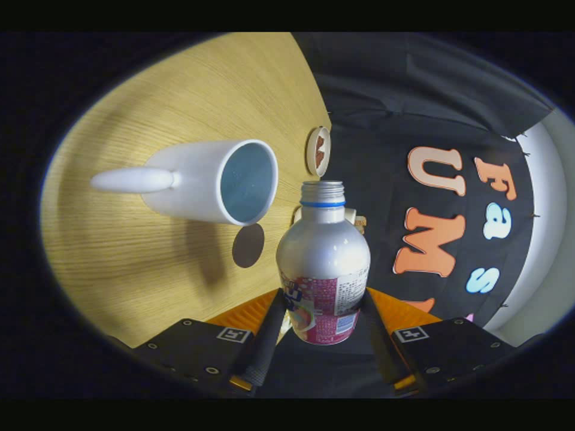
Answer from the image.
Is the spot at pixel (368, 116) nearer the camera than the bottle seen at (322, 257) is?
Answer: no
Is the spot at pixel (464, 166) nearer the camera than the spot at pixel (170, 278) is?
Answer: no
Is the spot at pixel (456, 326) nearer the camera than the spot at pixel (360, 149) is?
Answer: yes
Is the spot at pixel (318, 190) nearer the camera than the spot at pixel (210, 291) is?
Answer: yes
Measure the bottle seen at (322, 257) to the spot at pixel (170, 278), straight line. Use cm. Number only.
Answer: 16.5
